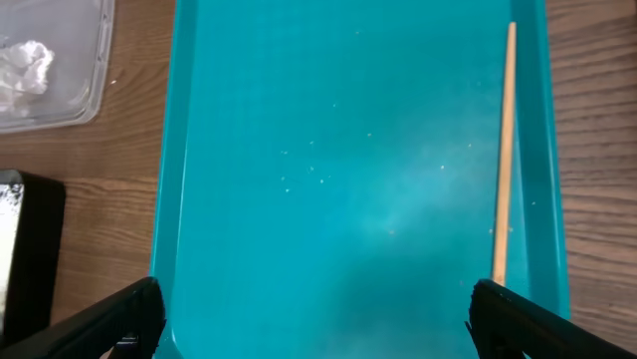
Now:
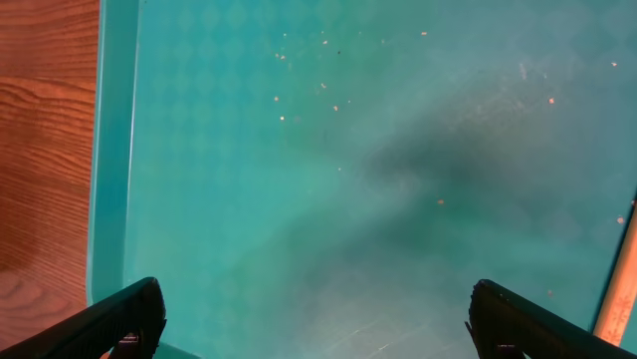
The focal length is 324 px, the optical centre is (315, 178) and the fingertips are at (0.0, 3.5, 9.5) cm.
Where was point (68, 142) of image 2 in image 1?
[128, 220]
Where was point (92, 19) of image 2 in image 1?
[151, 135]
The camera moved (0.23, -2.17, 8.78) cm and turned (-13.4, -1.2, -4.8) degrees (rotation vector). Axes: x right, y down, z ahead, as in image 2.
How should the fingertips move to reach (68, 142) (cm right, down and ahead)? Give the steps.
In image 1: (128, 220)
Lens distortion: small
With the camera's turn undone = (128, 220) rotated by (13.4, 1.2, 4.8) degrees = (137, 128)
Parallax in x = 137 - 68 = 69 px
Pixels from centre = 137 - 315 = -178 px
Depth = (focal length × move right - pixels from centre × move ahead) / parallax = (324 × 0.23 - (-178) × 8.78) / 69 = (74.52 - (-1562.84)) / 69 = 1637.36 / 69 = 23.7 cm
Right of the camera ≈ -18.4 cm
Down from the camera ≈ -2.7 cm
From the fingertips = (right, down, depth) - fingertips = (-18.4, -2.7, 23.7) - (0.0, 3.5, 9.5) = (-18.4, -6.2, 14.2) cm
Between the fingers? no
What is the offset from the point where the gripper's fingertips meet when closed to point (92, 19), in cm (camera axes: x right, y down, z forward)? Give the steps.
In image 1: (151, 135)
Lens distortion: small
With the camera's turn undone = (151, 135) rotated by (13.4, 1.2, 4.8) degrees = (157, 40)
Parallax in x = 157 - 92 = 65 px
Pixels from centre = 157 - 315 = -158 px
Depth = (focal length × move right - pixels from centre × move ahead) / parallax = (324 × 0.23 - (-158) × 8.78) / 65 = (74.52 - (-1387.24)) / 65 = 1461.76 / 65 = 22.5 cm
Right of the camera ≈ -15.7 cm
Down from the camera ≈ -11.2 cm
From the fingertips = (right, down, depth) - fingertips = (-15.7, -11.2, 22.5) - (0.0, 3.5, 9.5) = (-15.7, -14.7, 13.0) cm
Between the fingers? no
